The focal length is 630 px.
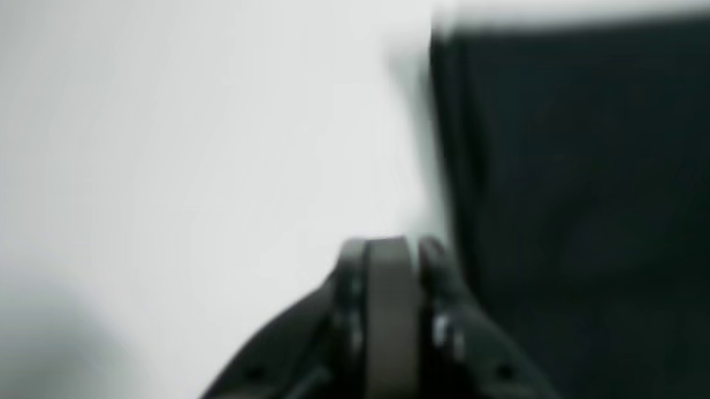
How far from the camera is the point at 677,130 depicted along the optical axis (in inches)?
9.96

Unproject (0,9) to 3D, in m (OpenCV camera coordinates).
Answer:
(-0.169, -0.089, 0.321)

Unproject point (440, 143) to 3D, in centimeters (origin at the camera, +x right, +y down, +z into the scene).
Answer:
(3.5, -2.2, 26.2)

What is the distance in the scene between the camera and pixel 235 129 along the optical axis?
0.277 metres

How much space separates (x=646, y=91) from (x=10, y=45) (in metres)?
0.287

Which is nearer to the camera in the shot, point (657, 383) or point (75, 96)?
point (657, 383)

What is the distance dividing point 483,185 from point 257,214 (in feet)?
0.303

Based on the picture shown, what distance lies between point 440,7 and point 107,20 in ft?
0.506

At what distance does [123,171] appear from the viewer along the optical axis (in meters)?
0.274

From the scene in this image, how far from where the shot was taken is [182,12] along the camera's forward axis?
30.8cm

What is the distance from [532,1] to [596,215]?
0.349 feet

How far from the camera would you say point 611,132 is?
10.09 inches

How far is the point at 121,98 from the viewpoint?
0.951ft

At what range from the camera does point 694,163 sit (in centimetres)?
24.6

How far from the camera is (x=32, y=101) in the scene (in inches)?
11.60

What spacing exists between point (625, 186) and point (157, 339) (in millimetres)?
193

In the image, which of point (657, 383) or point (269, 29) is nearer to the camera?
point (657, 383)

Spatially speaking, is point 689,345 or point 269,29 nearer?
point 689,345

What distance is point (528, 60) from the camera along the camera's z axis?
0.906ft

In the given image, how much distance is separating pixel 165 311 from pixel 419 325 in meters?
0.171

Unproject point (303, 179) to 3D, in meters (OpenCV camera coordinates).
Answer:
(-0.021, -0.007, 0.262)
